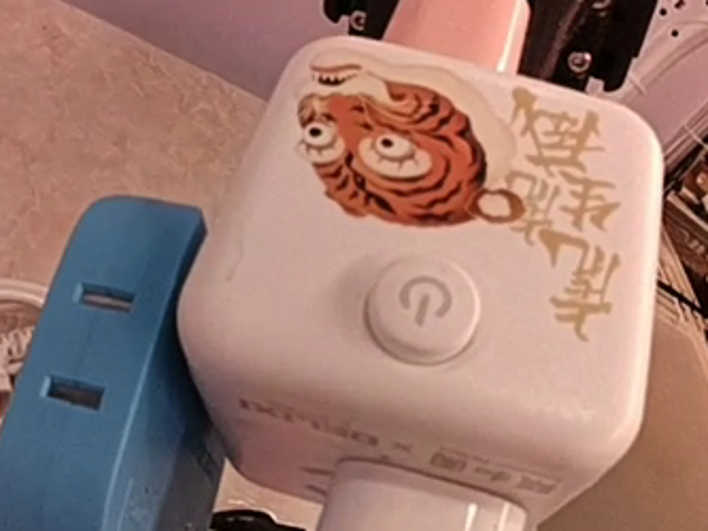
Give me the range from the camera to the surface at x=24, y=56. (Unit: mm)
562 mm
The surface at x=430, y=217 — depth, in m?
0.088 m
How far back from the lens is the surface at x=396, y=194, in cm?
9.0 cm
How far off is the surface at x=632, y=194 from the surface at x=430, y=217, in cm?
2.6 cm
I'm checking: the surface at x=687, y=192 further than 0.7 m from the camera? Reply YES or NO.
YES
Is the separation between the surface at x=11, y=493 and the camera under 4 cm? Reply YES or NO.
NO
